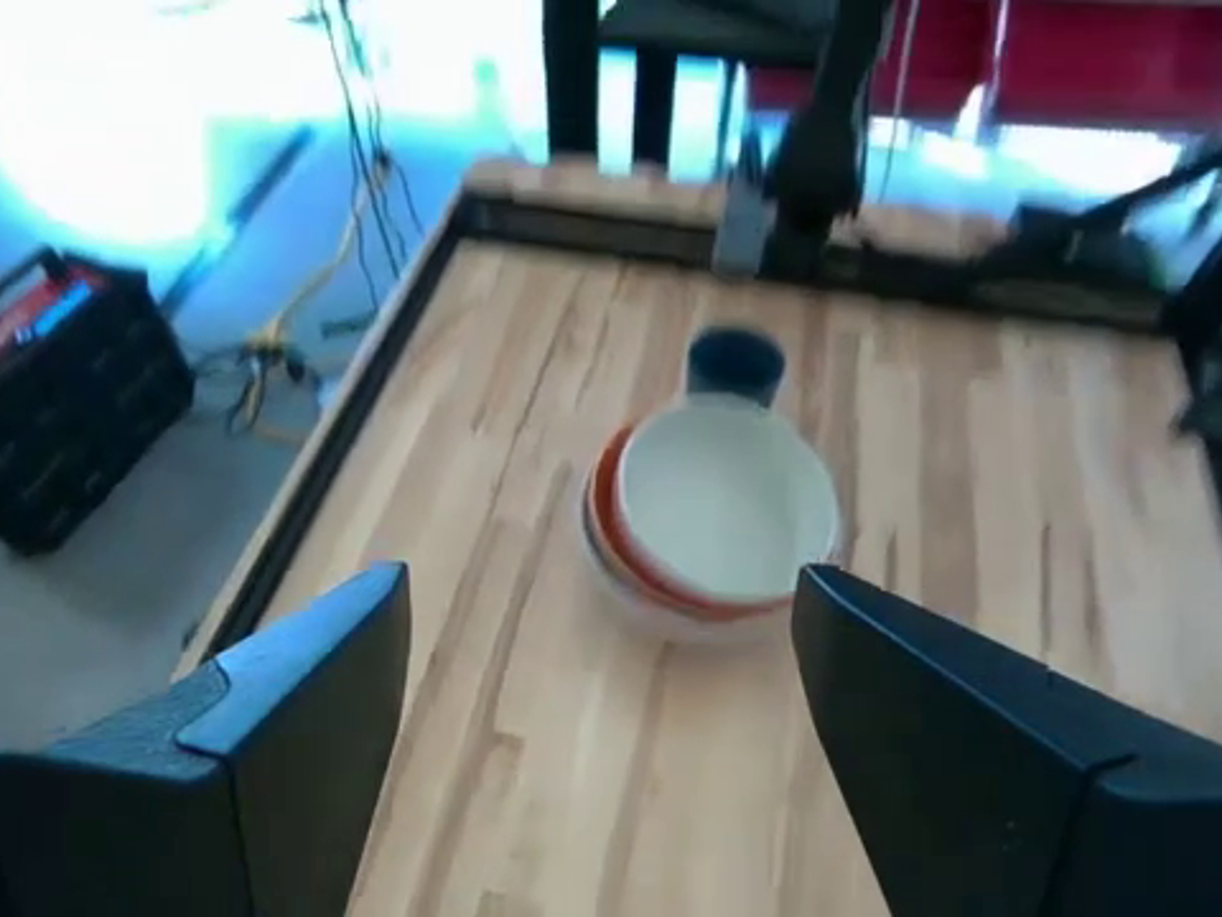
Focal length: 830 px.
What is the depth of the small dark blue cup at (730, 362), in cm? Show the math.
Real span ≈ 7.2 cm
Edge pixels: (687, 355), (783, 372)
Span in the image = √((783 - 687)² + (372 - 355)²) = 97 px
Depth = focal length · real span / span in the image = 830 · 7.2 / 97 = 61.6 cm
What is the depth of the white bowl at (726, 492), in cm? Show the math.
Real span ≈ 14.8 cm
Edge pixels: (619, 500), (836, 500)
Span in the image = 836 - 619 = 217 px
Depth = focal length · real span / span in the image = 830 · 14.8 / 217 = 56.6 cm
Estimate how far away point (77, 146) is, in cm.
278.6
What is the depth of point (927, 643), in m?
0.081
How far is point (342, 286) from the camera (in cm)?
219.8
